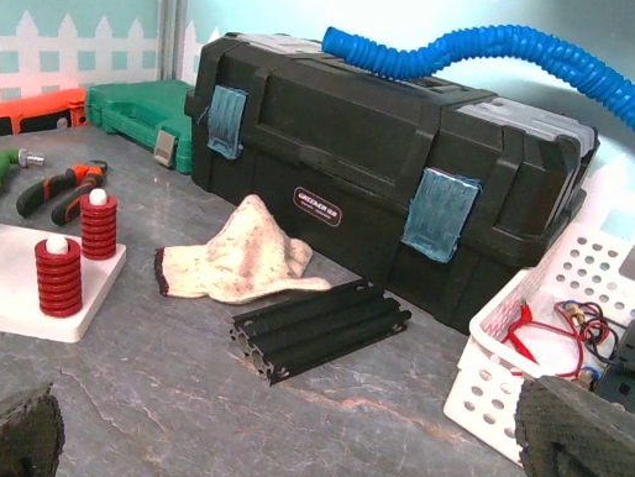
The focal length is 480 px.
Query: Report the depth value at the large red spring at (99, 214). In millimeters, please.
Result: I'd say 389mm.
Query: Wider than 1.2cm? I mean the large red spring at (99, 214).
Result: yes
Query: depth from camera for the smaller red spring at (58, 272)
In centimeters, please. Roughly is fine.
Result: About 33cm.
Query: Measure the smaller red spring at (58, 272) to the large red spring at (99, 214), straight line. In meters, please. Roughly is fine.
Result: Looks like 0.08m.
